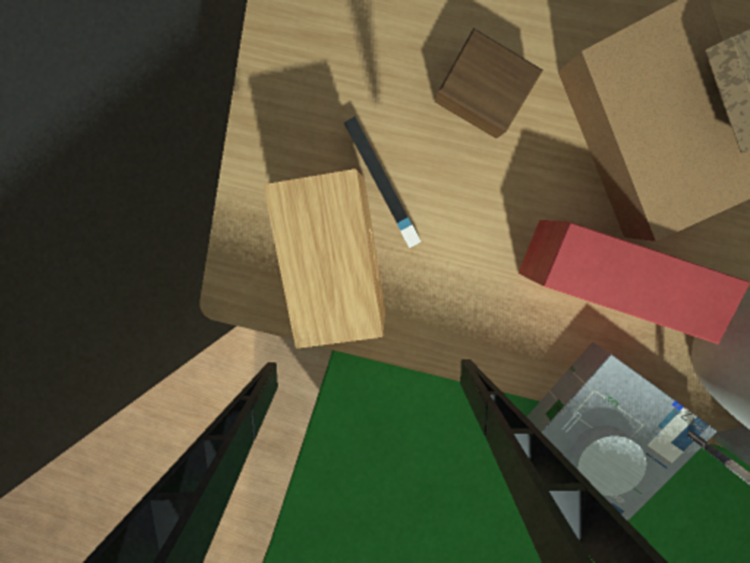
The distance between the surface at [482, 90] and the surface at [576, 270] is 11.4 cm.
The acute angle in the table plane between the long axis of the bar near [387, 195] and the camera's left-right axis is 61°.
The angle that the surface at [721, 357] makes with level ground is 82°.
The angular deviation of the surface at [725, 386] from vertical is 7°.
